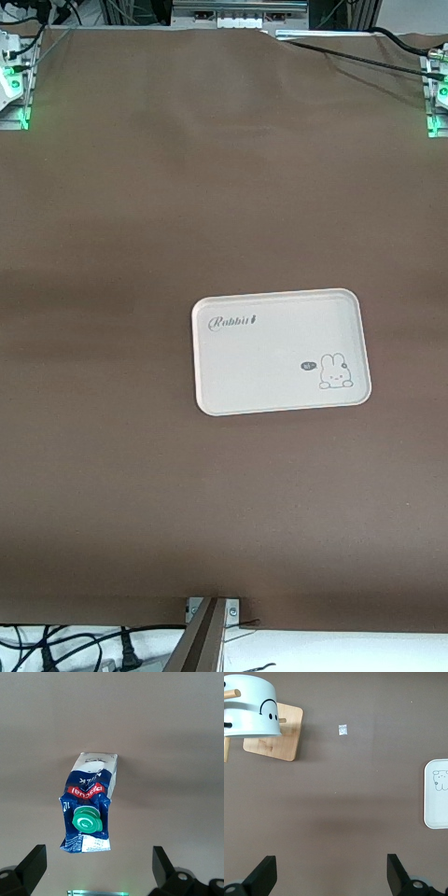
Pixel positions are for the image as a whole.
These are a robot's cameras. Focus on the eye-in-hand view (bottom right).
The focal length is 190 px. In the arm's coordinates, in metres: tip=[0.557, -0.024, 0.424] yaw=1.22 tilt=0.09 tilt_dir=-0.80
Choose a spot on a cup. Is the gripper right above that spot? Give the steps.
Cup: at (248, 709)
Where the gripper would land: (346, 784)
Offset right in the image ≈ -0.139 m
Offset up in the image ≈ 0.163 m
Image right, in the arm's axes = (cos(yaw), sin(yaw)) = (cos(1.22), sin(1.22)) = (0.344, 0.939)
Image up, in the arm's axes = (-sin(yaw), cos(yaw)) = (-0.939, 0.344)
Move = offset right × image right + offset up × image up = -0.139 × (0.344, 0.939) + 0.163 × (-0.939, 0.344) = (-0.201, -0.074) m
New position = tip + move = (0.557, -0.024) + (-0.201, -0.074) = (0.356, -0.098) m
Distance to move = √((-0.201)² + (-0.074)²) = 0.214 m
Lined up (within 0.02 m)? 0.214 ≥ 0.02, so no
